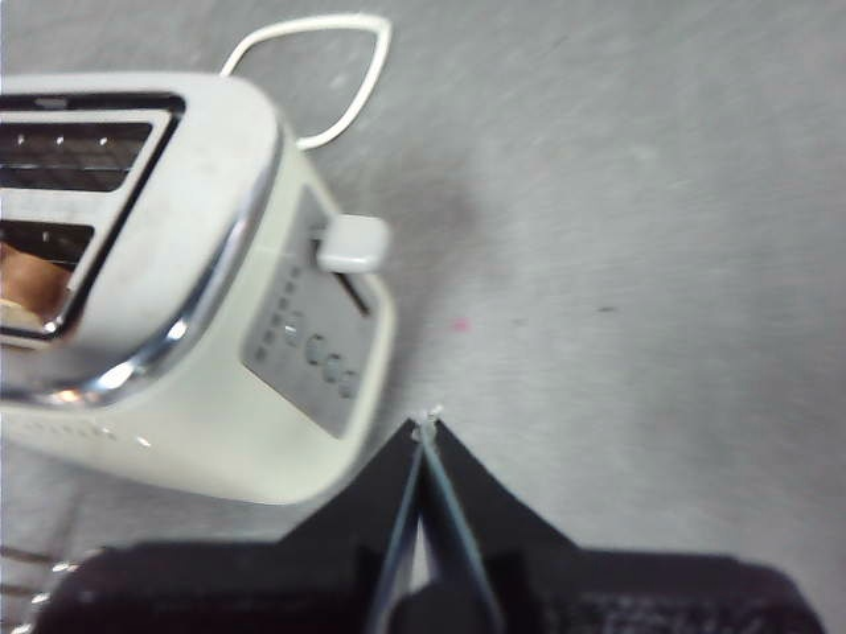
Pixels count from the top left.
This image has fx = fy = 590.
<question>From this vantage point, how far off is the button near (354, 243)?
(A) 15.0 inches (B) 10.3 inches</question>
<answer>B</answer>
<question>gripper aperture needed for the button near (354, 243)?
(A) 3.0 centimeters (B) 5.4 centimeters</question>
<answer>A</answer>
